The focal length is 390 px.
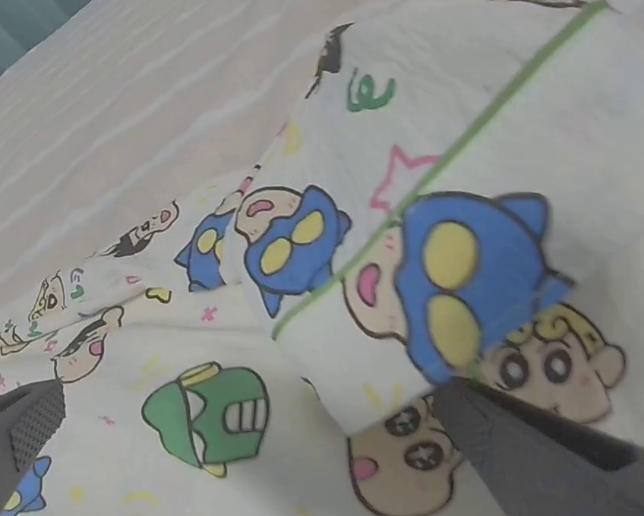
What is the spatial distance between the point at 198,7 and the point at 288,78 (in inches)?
9.64

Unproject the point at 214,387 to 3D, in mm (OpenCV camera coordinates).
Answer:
(-38, 48, 140)

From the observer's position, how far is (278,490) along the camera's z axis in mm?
118

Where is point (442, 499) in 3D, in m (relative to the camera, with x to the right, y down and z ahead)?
(0.033, 0.063, 0.097)

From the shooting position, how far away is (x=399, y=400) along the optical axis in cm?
9.9

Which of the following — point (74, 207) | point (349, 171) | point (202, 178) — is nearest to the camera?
point (349, 171)

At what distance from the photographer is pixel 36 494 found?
0.141 meters

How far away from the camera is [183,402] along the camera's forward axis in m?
0.142

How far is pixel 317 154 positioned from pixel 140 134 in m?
0.193

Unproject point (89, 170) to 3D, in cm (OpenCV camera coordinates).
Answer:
(-18.1, -6.5, 26.8)

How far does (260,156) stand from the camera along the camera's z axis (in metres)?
0.199

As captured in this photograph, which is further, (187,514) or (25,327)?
(25,327)

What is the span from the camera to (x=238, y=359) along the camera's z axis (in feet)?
0.473

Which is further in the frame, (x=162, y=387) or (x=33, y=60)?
(x=33, y=60)

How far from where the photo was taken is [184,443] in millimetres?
135

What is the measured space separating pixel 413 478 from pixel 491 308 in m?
0.055

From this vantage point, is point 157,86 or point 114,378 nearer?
point 114,378

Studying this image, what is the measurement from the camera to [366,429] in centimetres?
11.4

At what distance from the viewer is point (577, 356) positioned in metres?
0.090

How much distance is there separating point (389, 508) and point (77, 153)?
341 mm

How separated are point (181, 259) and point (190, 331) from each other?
3.4cm

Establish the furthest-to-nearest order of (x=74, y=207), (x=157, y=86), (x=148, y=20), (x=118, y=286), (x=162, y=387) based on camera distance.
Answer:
(x=148, y=20)
(x=157, y=86)
(x=74, y=207)
(x=118, y=286)
(x=162, y=387)

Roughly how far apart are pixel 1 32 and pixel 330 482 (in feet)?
4.813
